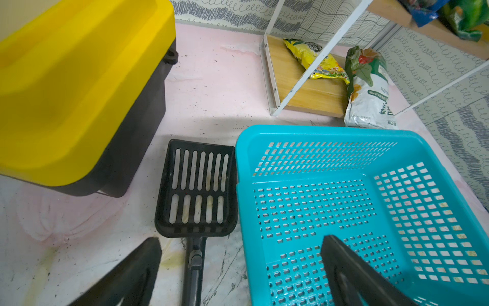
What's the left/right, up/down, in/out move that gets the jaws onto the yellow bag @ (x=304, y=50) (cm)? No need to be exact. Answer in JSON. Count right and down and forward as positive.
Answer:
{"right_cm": 14, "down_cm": -10, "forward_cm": 36}
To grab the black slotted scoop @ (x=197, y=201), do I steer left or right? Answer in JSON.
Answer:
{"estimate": "left"}
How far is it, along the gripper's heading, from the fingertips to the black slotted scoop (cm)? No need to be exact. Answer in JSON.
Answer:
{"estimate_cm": 12}
